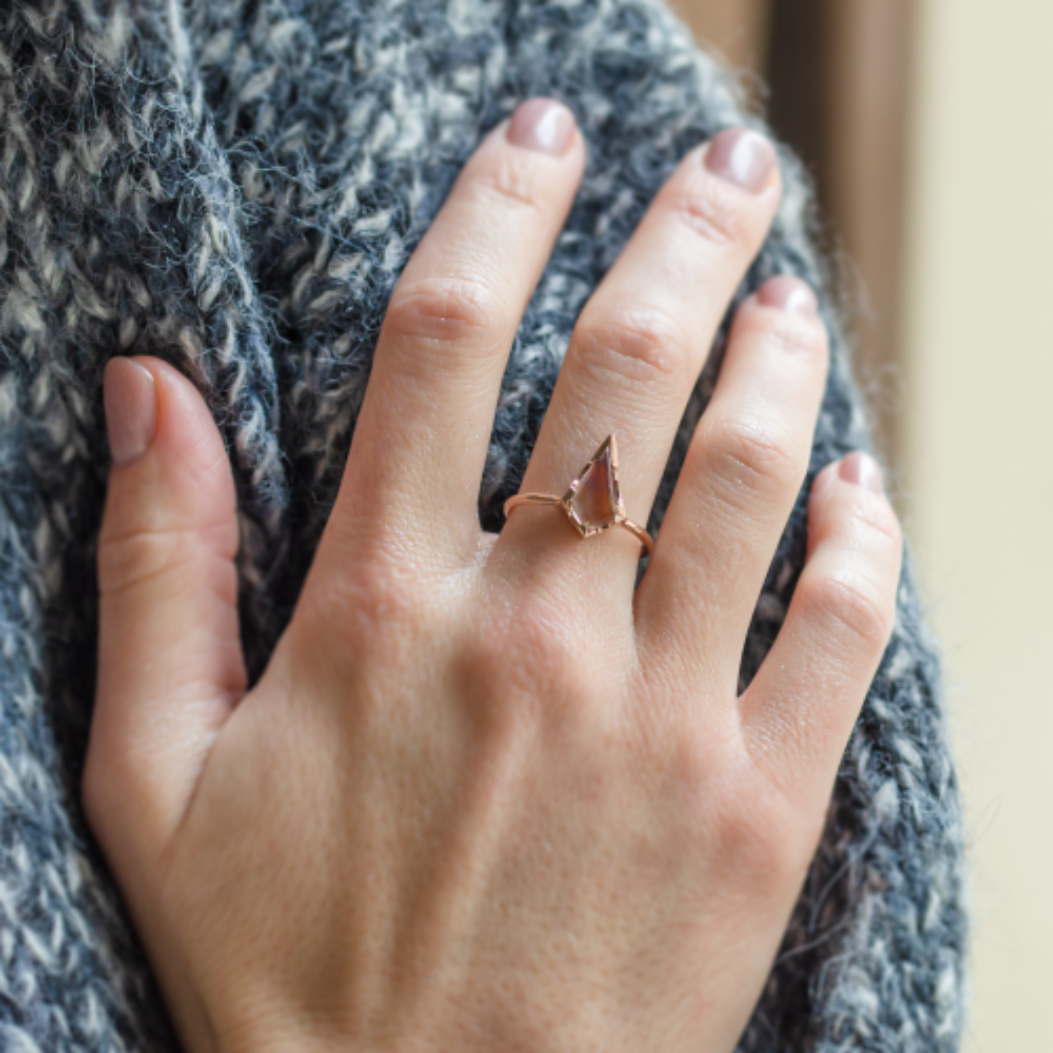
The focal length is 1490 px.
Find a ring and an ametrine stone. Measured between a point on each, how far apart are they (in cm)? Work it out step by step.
Ring: at (590, 498), depth: about 19.9 cm
Ametrine stone: at (597, 493), depth: about 19.9 cm
Gap across the image: about 0.1 cm
Depth gap = 19.9 - 19.9 = 0.0 cm
Total distance = sqrt(gap across the image^2 + depth gap^2) = sqrt(0.1^2 + 0.0^2) = 0.1 cm
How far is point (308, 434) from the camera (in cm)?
21.7
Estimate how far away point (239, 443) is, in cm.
21.2
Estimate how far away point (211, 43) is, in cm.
21.6
